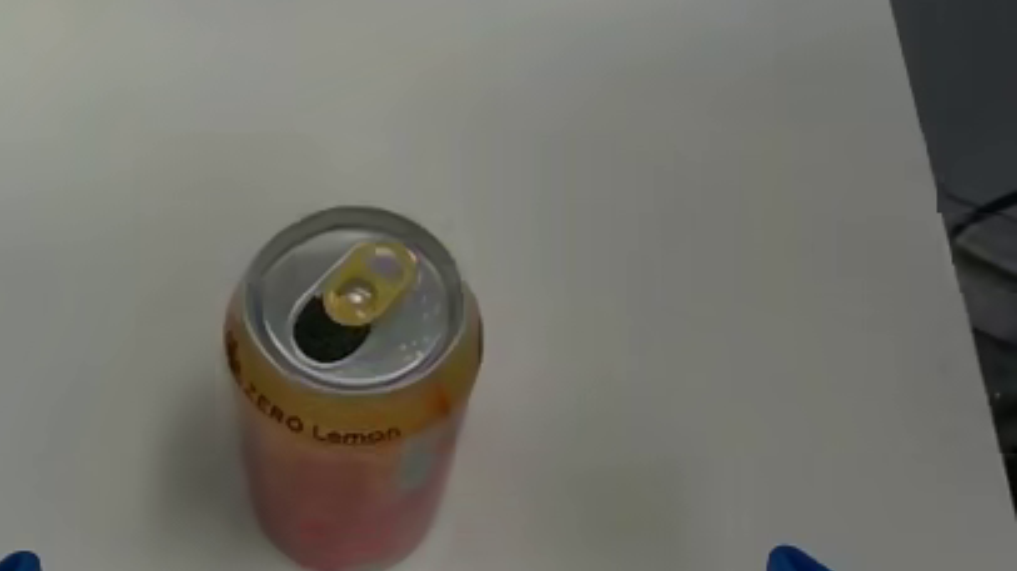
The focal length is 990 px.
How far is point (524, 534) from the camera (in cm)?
34.5
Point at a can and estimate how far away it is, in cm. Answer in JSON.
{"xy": [354, 374], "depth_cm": 23.3}
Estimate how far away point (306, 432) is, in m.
0.24
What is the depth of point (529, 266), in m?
0.41
